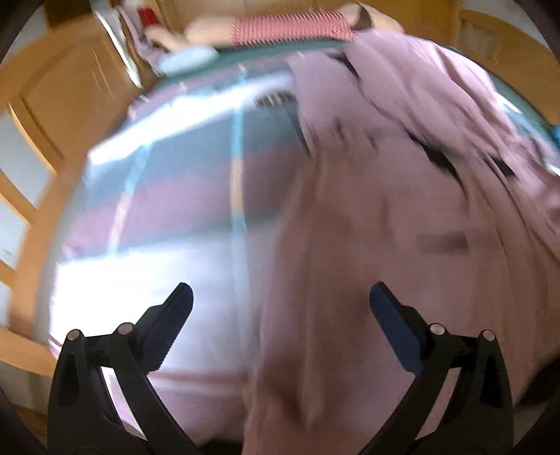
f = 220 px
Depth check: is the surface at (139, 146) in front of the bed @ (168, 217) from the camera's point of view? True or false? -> False.
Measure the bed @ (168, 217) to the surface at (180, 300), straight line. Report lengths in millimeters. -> 212mm.
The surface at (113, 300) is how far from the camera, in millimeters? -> 220mm.
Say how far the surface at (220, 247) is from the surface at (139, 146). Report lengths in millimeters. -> 373mm.
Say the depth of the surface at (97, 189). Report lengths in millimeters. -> 360mm.
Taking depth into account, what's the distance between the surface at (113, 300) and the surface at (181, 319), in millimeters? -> 234mm.
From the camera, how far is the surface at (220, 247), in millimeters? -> 221mm.
